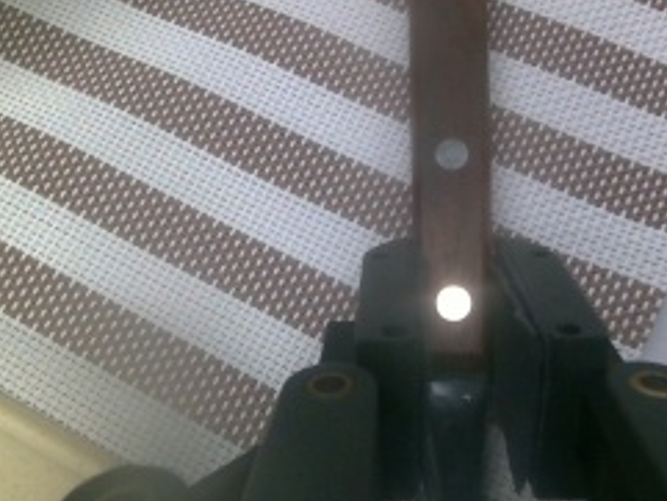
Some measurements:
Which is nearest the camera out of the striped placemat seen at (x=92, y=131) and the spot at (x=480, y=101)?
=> the spot at (x=480, y=101)
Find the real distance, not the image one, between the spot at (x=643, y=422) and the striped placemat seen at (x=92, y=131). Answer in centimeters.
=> 11.4 cm
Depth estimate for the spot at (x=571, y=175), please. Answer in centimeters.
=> 11.0 cm
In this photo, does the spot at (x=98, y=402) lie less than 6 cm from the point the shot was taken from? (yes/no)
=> no
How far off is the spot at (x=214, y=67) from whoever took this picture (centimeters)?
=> 12.7 cm
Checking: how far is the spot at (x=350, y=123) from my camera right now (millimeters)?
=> 119 mm
